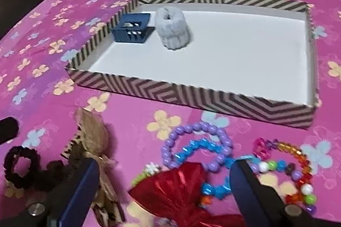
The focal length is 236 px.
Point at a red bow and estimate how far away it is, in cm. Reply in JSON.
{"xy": [196, 215], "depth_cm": 16.1}
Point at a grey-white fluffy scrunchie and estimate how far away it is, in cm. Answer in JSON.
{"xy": [172, 28], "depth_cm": 32.0}
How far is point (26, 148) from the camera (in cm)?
27.7
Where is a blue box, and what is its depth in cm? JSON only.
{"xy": [132, 27], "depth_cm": 39.3}
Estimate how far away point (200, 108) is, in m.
0.261
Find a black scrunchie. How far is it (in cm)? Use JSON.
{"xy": [21, 167], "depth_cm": 26.9}
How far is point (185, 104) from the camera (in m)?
0.268
